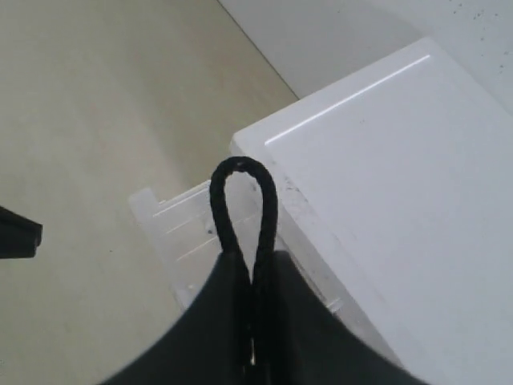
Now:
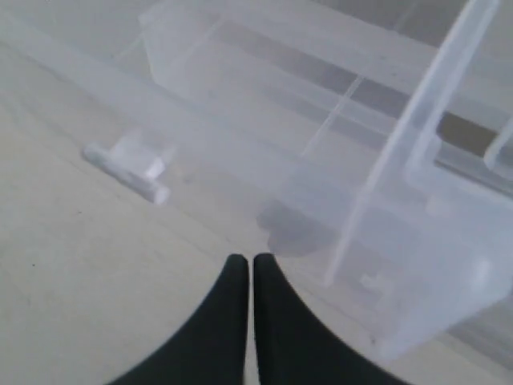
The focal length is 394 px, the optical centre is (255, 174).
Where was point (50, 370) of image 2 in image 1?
[105, 320]
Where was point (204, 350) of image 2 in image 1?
on the gripper
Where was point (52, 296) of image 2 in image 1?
[117, 278]
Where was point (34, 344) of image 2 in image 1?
[101, 302]
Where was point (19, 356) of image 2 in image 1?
[92, 306]
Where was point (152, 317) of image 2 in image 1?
[165, 312]
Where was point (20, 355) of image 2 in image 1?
[92, 306]
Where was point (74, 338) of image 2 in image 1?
[122, 307]
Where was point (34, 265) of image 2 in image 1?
[111, 255]
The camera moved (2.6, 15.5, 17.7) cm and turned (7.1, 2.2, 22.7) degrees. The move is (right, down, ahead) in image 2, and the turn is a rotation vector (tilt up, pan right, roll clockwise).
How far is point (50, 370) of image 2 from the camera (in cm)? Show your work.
Match in image 1: (105, 320)
Lens distortion: small
With the camera's turn undone = (105, 320) rotated by (-7.1, -2.2, -22.7) degrees = (161, 435)
Parallax in x = 161 − 50 = 111 px
Pixels from centre = 161 − 255 = -94 px
Depth = (focal length × move right − pixels from centre × move ahead) / parallax = (394 × 2.6 − (-94) × 17.7) / 111 = (1024.4 − (-1663.8)) / 111 = 2688.2 / 111 = 24.2 cm
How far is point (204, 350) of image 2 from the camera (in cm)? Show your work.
Match in image 1: it moves with the camera, so can't triangulate
Depth ≈ 6.8 cm
